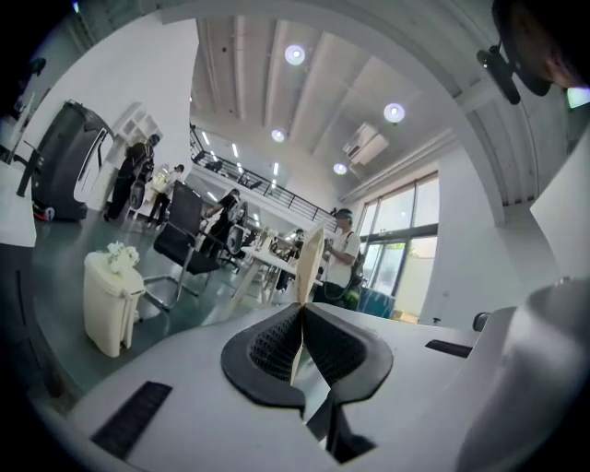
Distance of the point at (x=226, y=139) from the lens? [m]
Somewhere near 4.95 meters.
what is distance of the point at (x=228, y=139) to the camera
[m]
I'd say 4.97 meters.
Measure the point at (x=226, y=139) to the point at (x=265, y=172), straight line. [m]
~2.34 meters
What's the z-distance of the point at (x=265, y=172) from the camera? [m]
It's about 5.49 meters away.
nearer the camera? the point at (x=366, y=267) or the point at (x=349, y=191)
The point at (x=366, y=267), by the look of it.
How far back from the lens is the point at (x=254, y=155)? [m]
Roughly 5.30 meters.
